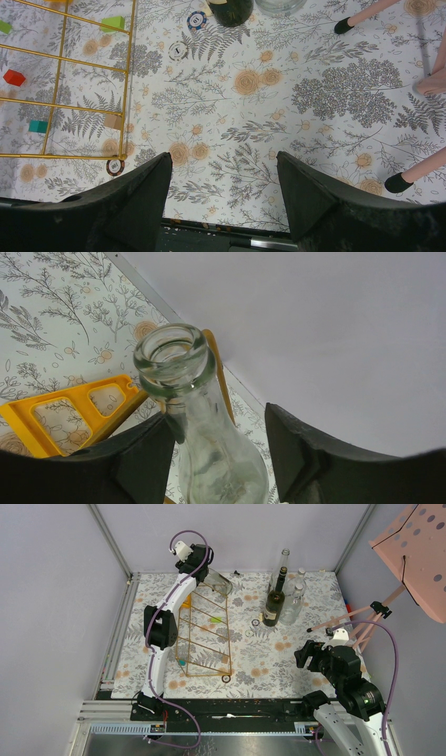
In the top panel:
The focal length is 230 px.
> Along the approach direction, how far must the gripper still advance to reach the rack at 125,79?
0.282 meters.
> Need to know: does aligning with the rack at 125,79 require a leftward move of the jaws? (yes/no)
Yes.
